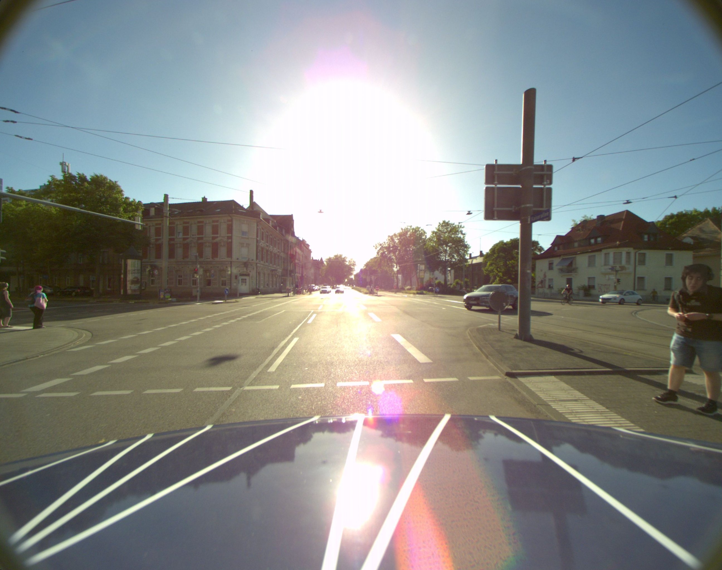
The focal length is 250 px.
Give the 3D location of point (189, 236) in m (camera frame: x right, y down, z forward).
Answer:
(-24.82, -7.36, 36.41)

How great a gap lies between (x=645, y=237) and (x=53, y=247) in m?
69.7

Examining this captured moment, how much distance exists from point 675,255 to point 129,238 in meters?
70.1

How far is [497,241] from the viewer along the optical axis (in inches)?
2211

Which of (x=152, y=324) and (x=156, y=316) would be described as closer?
(x=152, y=324)

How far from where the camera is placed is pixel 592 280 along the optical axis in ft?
126

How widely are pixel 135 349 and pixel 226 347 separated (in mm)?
2351

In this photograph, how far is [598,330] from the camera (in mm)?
9090

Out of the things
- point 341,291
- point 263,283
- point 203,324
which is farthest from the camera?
point 341,291

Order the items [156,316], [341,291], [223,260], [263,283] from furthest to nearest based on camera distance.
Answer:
[341,291], [263,283], [223,260], [156,316]

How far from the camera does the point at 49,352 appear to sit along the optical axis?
638cm

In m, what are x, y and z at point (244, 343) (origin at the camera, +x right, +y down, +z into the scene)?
(-3.46, 1.63, 7.42)

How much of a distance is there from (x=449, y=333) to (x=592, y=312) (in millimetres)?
12629

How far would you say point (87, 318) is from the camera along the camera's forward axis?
13155mm

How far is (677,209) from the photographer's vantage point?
5680 cm

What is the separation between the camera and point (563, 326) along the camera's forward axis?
9.80 metres

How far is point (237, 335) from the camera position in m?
8.59

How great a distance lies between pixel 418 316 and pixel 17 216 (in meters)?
39.7

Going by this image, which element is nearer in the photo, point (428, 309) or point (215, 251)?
point (428, 309)

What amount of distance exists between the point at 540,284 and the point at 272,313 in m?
51.6

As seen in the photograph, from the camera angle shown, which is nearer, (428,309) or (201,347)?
(201,347)

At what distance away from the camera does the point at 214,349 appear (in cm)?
665

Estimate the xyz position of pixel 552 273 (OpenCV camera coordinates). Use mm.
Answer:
(34095, -2611, 45382)
